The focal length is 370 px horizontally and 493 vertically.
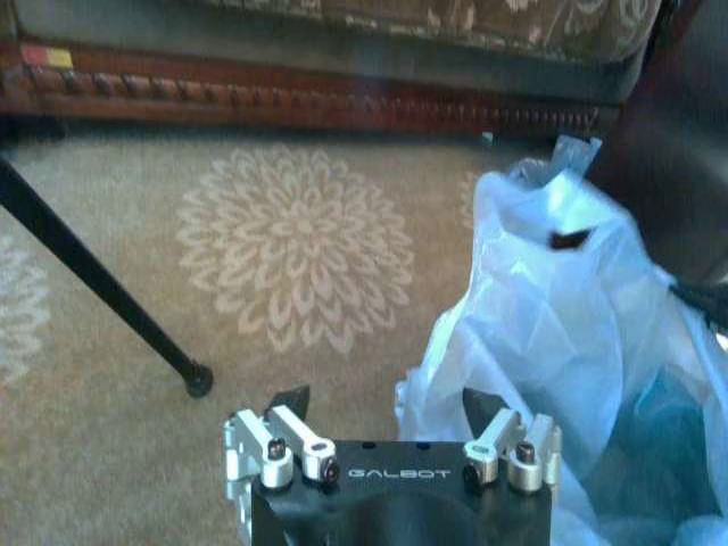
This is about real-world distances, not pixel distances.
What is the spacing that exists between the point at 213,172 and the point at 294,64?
0.23m

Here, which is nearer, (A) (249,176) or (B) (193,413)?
(B) (193,413)

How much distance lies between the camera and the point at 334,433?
1.666ft

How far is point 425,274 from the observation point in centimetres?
73.6

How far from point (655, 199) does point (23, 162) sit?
1048 millimetres

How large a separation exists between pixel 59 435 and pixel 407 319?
0.49m

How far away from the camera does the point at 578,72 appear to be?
3.359ft

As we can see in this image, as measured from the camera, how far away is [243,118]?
71.5cm

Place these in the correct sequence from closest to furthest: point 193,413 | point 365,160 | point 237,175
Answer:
point 193,413 < point 237,175 < point 365,160

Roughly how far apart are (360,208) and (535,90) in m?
0.59

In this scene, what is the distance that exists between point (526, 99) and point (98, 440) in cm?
108.5

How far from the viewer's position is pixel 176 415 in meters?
0.47

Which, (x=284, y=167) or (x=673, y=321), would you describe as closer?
(x=673, y=321)

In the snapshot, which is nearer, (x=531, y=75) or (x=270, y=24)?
(x=270, y=24)

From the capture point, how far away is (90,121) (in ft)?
2.34

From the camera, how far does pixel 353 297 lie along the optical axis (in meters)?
0.65

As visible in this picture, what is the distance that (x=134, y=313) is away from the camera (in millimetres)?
364

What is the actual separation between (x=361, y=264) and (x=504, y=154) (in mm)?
669

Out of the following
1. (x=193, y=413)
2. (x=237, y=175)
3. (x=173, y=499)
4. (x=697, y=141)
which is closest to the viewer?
(x=173, y=499)

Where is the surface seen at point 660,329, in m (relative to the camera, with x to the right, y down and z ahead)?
(0.244, 0.033, 0.308)

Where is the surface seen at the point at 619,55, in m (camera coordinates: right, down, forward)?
(0.651, -0.431, 0.957)

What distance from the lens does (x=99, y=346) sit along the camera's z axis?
48.7 centimetres

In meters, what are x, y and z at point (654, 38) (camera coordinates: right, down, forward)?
(0.822, -0.514, 1.061)
